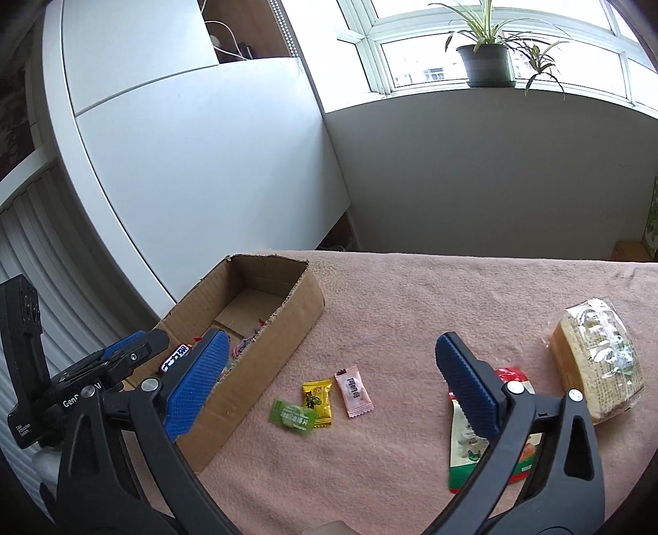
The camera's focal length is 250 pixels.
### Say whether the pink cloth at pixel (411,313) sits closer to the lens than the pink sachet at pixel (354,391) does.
no

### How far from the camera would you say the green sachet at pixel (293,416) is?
approx. 18.8 cm

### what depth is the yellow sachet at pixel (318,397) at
approx. 19.9 cm

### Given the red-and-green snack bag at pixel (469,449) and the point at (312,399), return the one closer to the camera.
the red-and-green snack bag at pixel (469,449)

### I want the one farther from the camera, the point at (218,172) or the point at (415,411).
the point at (218,172)

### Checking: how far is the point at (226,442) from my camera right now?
approx. 18.2 cm

